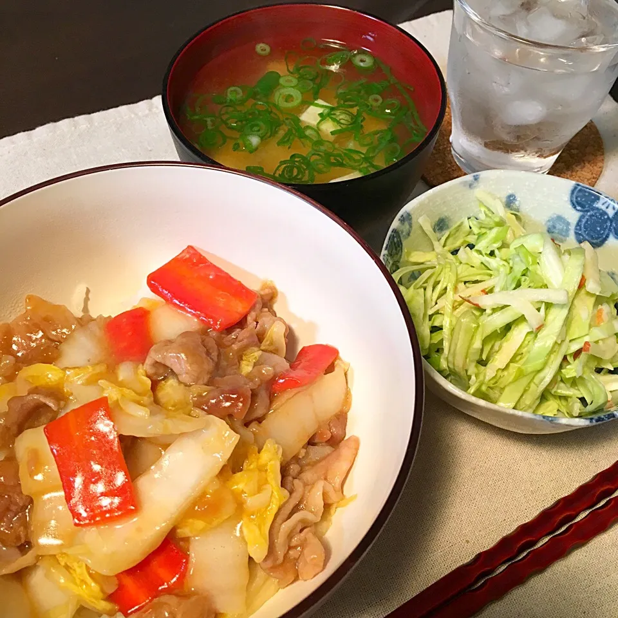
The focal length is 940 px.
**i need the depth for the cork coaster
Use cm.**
It's about 49.3 centimetres away.

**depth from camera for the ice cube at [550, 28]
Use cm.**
Approximately 46.0 centimetres.

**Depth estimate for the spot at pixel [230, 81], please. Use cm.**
The depth is 47.3 centimetres.

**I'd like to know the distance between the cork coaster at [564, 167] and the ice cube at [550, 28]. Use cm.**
Somewhere around 7.3 centimetres.

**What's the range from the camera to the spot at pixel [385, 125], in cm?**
The depth is 46.5 centimetres.

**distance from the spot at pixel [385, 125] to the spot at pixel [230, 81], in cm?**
Close to 8.1 centimetres.

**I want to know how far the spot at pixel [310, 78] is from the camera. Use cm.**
Maybe 48.0 centimetres.

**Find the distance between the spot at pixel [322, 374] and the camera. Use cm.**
37.5 centimetres from the camera.

